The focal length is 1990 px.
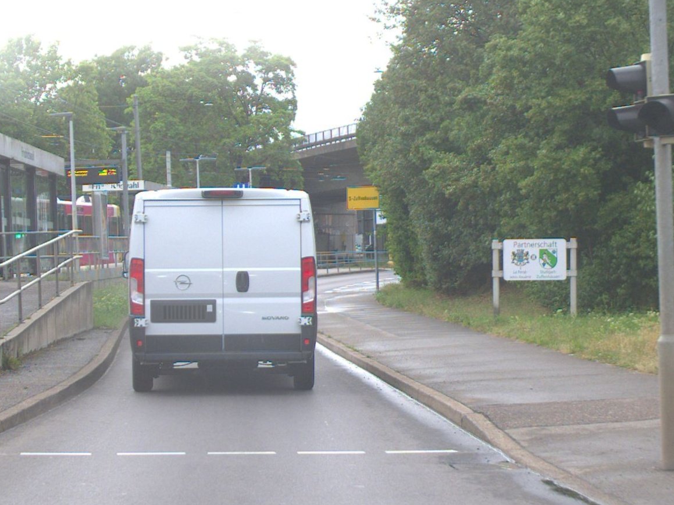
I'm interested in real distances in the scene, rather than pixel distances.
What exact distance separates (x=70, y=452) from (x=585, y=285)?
19.6 metres

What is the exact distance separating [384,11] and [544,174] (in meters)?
11.2

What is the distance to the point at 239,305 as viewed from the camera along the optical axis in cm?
2062

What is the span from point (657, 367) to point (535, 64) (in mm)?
13993

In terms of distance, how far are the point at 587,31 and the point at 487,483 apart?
71.2 ft

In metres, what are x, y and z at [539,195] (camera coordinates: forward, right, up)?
(33.67, 3.40, 0.95)

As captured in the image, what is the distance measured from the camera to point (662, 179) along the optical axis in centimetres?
3081

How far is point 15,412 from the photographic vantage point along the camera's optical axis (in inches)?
670

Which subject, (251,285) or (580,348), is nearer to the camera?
(251,285)

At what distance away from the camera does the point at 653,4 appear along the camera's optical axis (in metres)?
33.9

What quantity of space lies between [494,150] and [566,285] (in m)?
4.65

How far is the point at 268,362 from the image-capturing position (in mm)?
20866

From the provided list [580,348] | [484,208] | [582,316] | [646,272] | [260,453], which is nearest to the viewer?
[260,453]

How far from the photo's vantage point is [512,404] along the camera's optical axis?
17.5 metres

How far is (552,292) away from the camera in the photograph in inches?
1343

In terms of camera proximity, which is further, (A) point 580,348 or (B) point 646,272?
(B) point 646,272

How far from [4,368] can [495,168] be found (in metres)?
15.4

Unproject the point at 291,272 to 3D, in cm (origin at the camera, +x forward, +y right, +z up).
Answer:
(2063, -47, -21)

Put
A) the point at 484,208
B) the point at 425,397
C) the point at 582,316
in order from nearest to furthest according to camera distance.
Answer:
1. the point at 425,397
2. the point at 582,316
3. the point at 484,208

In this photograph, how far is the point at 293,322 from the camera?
67.8 ft

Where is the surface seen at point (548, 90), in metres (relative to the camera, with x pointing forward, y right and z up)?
(33.54, 3.53, 2.69)

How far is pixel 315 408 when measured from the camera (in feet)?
61.6

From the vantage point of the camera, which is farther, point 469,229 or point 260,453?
point 469,229
